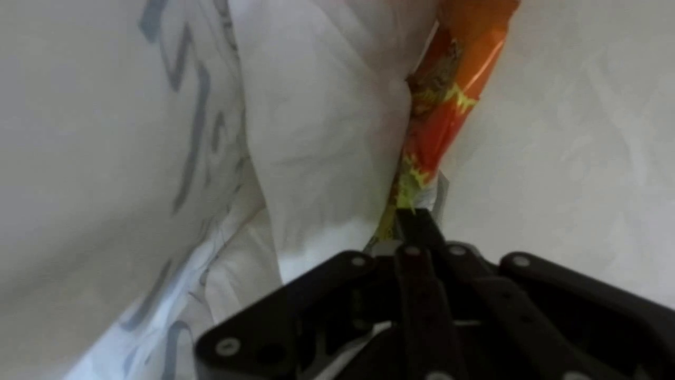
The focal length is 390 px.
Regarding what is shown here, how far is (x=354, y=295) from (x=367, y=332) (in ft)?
0.051

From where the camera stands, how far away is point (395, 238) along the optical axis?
160 mm

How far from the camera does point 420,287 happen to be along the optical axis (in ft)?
0.324

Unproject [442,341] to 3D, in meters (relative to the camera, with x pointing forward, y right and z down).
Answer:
(0.078, 0.021, 0.030)

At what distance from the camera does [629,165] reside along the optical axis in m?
0.160

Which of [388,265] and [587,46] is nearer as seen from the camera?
[388,265]

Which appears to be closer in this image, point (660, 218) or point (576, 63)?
point (660, 218)

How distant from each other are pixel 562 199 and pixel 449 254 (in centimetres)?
8.1

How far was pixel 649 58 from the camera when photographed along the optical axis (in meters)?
0.159

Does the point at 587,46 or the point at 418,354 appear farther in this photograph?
the point at 587,46

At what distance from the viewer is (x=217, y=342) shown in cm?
8.5

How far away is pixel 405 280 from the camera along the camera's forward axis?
102 mm

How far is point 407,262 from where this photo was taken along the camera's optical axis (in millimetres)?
119

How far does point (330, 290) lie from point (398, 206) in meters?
0.071

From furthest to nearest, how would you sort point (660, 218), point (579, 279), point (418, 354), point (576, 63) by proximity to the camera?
point (576, 63)
point (660, 218)
point (579, 279)
point (418, 354)

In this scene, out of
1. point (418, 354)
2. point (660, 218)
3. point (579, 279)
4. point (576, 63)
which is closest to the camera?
point (418, 354)

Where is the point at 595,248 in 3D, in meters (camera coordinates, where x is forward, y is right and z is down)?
(0.162, 0.107, 0.024)

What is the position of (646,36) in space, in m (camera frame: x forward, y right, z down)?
(0.157, 0.124, -0.063)

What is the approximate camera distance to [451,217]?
199 mm

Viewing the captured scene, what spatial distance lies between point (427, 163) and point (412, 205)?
2.0 centimetres

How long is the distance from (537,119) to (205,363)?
0.590 feet

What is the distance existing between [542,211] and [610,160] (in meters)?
0.034

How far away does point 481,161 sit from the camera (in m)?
0.200
